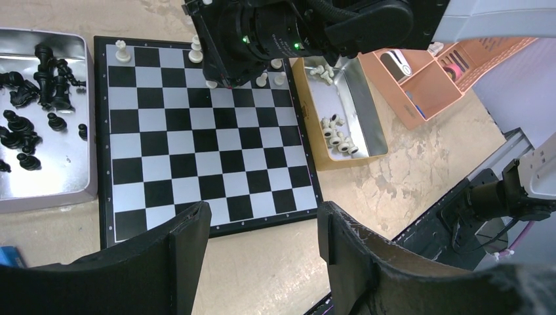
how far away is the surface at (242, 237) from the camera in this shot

14.5 inches.

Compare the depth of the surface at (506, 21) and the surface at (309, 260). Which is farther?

The surface at (309, 260).

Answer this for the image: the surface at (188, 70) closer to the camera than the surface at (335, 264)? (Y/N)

N.

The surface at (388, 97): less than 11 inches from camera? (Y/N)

N.

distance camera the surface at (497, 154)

24.6 inches.

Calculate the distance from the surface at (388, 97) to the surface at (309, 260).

13.7 inches.

